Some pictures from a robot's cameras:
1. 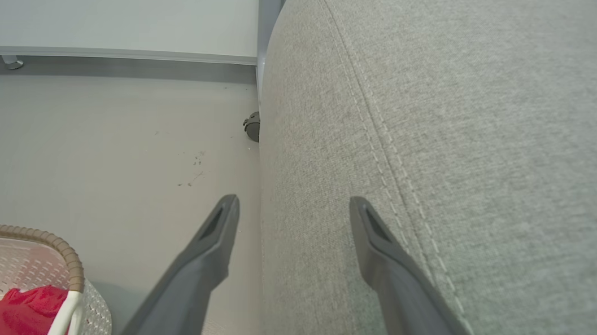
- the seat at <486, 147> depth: 11.0 centimeters
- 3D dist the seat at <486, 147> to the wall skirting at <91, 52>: 73.3 centimeters
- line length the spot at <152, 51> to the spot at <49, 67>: 28.0 centimeters
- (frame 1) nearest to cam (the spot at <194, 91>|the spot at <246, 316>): The spot at <246, 316>
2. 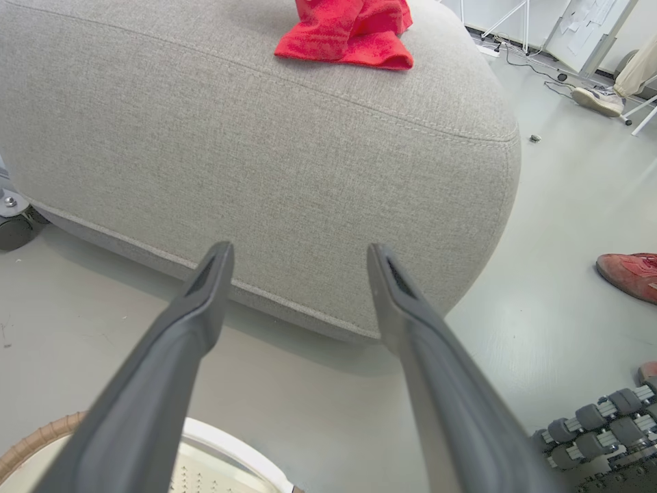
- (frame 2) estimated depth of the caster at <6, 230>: 40.5 centimeters
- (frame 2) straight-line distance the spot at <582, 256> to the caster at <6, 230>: 112.2 centimeters
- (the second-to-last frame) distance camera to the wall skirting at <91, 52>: 57.0 centimeters
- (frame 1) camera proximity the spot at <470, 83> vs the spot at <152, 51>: The spot at <470, 83>
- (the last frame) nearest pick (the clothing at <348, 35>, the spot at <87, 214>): The clothing at <348, 35>
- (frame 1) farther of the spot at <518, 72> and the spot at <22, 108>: The spot at <22, 108>
